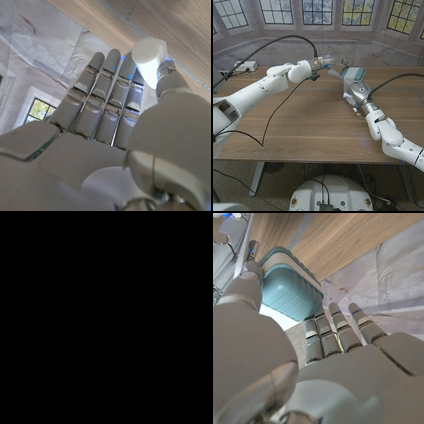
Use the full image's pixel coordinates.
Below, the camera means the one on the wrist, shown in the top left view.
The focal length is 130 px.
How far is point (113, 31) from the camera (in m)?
0.338
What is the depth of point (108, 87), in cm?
12.1
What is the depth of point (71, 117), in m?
0.096
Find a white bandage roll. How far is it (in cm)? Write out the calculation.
Location: (149, 54)
Edges: (131, 54), (159, 65)
Apparent size = √((159 − 131)² + (65 − 54)²) = 30 px
Real size ≈ 2.4 cm
Depth = focal length × real size ÷ apparent size = 130 × 2.4 ÷ 30 = 10.4 cm
